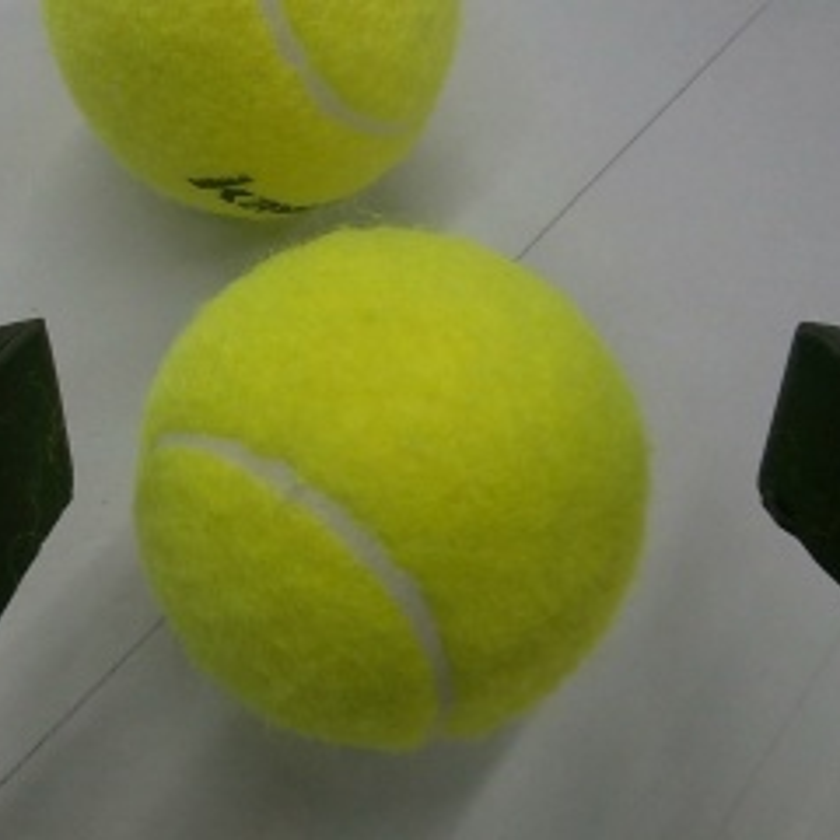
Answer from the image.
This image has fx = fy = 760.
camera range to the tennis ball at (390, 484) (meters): 0.07
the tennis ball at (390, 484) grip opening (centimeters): 6
